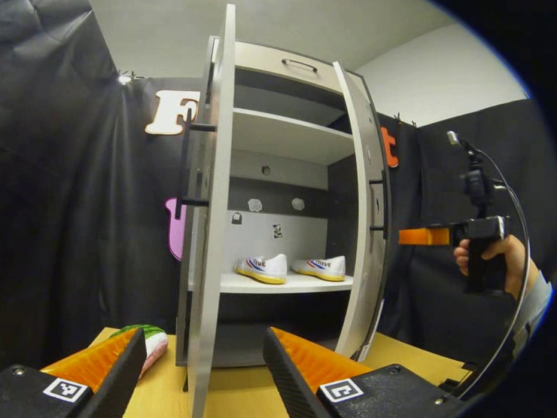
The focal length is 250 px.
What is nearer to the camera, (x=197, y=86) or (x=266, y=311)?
(x=266, y=311)

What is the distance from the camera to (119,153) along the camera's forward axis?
84.9cm

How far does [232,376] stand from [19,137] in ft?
2.706

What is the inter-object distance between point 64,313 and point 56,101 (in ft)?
2.594

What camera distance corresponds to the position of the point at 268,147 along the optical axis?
0.775 metres

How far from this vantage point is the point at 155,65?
1023 mm

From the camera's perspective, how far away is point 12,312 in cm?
21.3

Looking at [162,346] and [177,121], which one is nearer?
[162,346]

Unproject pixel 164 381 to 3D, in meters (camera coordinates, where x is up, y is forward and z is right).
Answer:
(-0.481, 0.392, -0.236)

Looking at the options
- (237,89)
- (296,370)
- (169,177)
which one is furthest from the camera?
(169,177)

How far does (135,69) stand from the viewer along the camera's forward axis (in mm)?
966

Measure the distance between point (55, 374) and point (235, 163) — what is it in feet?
2.572

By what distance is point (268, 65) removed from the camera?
598 millimetres

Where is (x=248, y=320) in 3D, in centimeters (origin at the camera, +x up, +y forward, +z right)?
(-39.5, 67.9, -7.3)

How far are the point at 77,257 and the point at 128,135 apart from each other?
0.646 m

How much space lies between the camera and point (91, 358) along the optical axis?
0.066 m

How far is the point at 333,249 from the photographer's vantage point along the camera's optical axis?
2.708 ft

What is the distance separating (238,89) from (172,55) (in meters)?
0.857

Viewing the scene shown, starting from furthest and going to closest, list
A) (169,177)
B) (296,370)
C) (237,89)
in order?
1. (169,177)
2. (237,89)
3. (296,370)

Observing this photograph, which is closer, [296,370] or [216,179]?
[296,370]

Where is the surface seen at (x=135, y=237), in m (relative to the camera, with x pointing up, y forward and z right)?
(-0.132, 0.855, -0.581)

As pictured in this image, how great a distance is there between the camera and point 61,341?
0.412 m

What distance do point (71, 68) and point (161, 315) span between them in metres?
1.136
